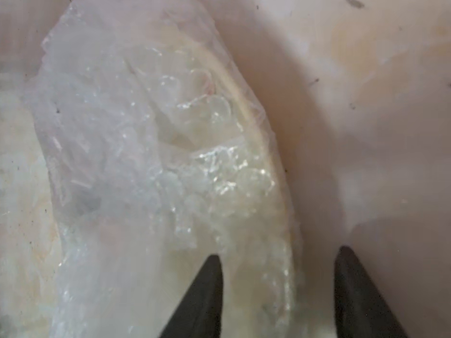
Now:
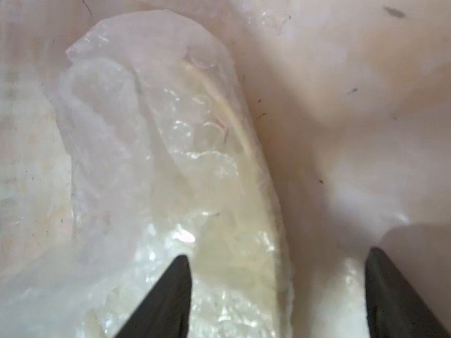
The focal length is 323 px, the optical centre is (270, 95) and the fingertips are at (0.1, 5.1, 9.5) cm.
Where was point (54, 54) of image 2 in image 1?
[37, 44]
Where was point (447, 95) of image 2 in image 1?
[402, 85]
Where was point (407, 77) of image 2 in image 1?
[365, 67]
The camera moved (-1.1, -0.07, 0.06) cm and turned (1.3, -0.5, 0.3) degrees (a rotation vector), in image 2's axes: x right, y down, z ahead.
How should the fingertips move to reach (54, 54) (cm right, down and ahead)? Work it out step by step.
Match in image 1: (37, 44)
Lens distortion: small, but non-square pixels can throw off triangulation
Depth by eye ≈ 26.1 cm
Right of the camera ≈ -17.5 cm
Down from the camera ≈ -3.0 cm
From the fingertips = (right, down, depth) - fingertips = (-17.5, -3.0, 26.1) - (0.1, 5.1, 9.5) = (-17.6, -8.1, 16.6) cm
Between the fingers? no
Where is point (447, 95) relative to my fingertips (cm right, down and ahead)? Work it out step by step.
Match in image 1: (402, 85)
Lens distortion: small
Corrected for the turn = (402, 85) rotated by (-1.3, 0.5, -0.3) degrees = (405, 92)
Parallax in x = 405 - 447 = -42 px
Pixels from centre = 405 - 270 = 135 px
Depth = (focal length · move right - pixels from centre · move ahead) / parallax = (323 · (-1.1) - 135 · 0.06) / (-42) = (-355.3 - 8.1) / (-42) = -363.4 / (-42) = 8.7 cm
Right of the camera = (x - centre x) · depth / focal length = (447 - 270) · 8.7 / 323 = 4.8 cm
Down from the camera = (y - centre y) · depth / focal length = (95 - 95) · 8.7 / 323 = 0.0 cm
From the fingertips = (right, down, depth) - fingertips = (4.8, 0.0, 8.7) - (0.1, 5.1, 9.5) = (4.7, -5.1, -0.8) cm
Between the fingers? no
